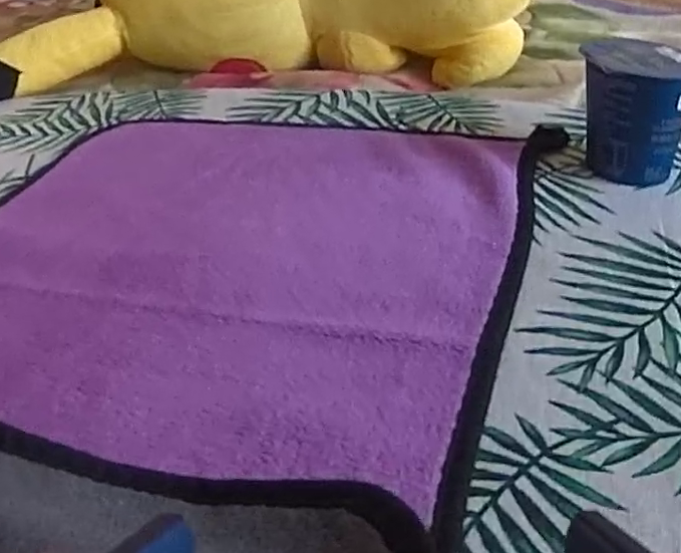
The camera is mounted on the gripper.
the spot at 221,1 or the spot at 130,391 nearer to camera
The spot at 130,391
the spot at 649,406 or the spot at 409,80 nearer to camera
The spot at 649,406
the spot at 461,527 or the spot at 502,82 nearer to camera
The spot at 461,527
